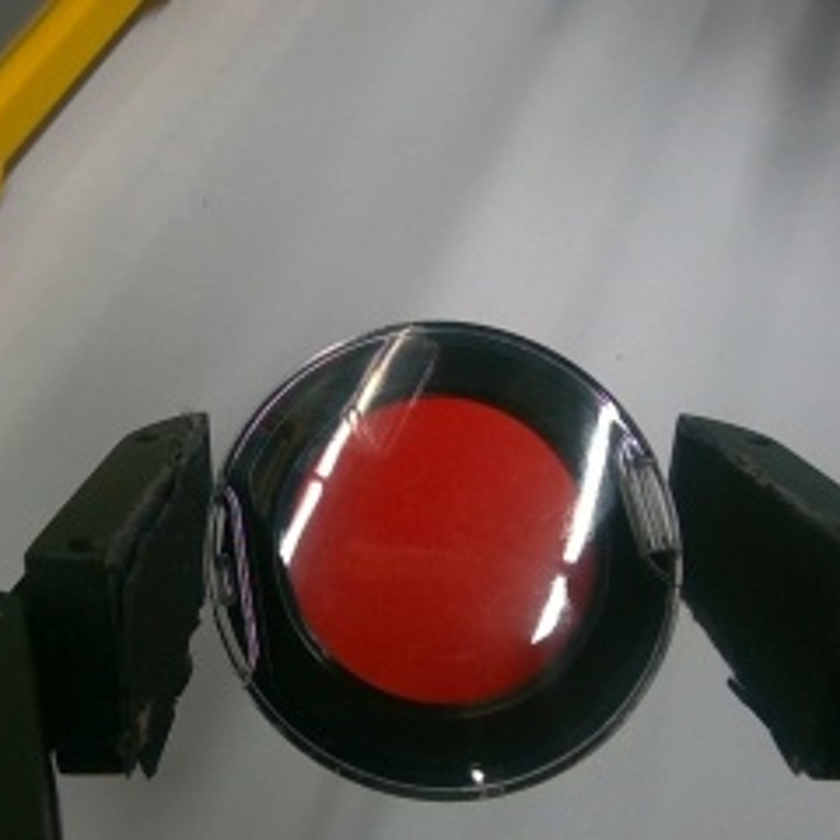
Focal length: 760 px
Please tell me the depth of the round red-centred case located at (439, 558) as seen from the camera. (Unit: centimetres)
Approximately 8.5 cm
In this image, is the round red-centred case located at (439, 558) narrower than 10 cm?
Yep
